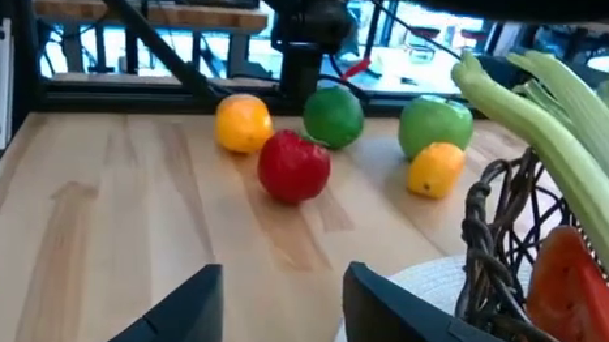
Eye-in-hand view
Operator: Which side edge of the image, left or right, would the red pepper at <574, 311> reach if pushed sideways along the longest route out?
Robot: left
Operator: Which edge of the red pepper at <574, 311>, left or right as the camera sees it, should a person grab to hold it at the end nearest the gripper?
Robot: left
